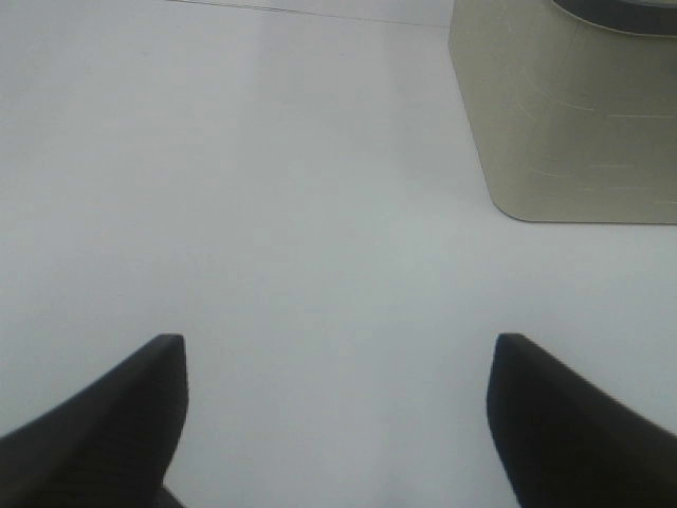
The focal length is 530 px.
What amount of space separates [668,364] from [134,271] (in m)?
0.401

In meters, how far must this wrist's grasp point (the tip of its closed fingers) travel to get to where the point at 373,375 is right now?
0.259

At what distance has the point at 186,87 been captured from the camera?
560 mm

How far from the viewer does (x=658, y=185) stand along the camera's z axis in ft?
1.376

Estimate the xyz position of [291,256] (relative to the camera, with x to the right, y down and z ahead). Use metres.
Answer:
(-0.038, 0.017, 0.429)

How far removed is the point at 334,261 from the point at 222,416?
145mm

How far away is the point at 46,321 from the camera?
1.263 feet

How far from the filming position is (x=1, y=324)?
38.2 cm

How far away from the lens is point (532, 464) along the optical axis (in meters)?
0.100

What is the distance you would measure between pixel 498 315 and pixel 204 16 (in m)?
0.497

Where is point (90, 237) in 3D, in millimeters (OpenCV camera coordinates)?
(-201, 1, 433)

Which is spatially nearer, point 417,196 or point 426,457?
point 426,457

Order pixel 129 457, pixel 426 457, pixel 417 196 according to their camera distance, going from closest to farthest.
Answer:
pixel 129 457 → pixel 426 457 → pixel 417 196

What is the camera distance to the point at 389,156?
0.507 meters

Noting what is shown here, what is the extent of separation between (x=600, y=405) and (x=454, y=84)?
54.1 centimetres

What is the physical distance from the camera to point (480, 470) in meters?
0.334

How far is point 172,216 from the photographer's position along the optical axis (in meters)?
0.450

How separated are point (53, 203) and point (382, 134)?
30.3cm

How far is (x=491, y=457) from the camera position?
0.339m

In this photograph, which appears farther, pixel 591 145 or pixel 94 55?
pixel 94 55

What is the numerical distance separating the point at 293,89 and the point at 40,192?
0.262 meters

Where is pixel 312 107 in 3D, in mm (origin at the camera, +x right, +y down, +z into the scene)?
(-27, -133, 549)

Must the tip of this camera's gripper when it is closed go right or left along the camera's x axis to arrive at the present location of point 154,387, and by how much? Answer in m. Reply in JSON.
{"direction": "left", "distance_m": 0.035}

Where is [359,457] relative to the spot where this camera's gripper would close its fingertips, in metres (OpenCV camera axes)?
(0.013, 0.109, 0.216)

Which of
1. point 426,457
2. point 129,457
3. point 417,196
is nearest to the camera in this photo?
point 129,457

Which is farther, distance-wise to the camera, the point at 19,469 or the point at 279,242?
the point at 279,242

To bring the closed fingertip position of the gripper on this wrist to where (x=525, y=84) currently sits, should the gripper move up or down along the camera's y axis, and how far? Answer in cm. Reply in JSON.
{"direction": "up", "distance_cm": 14.2}
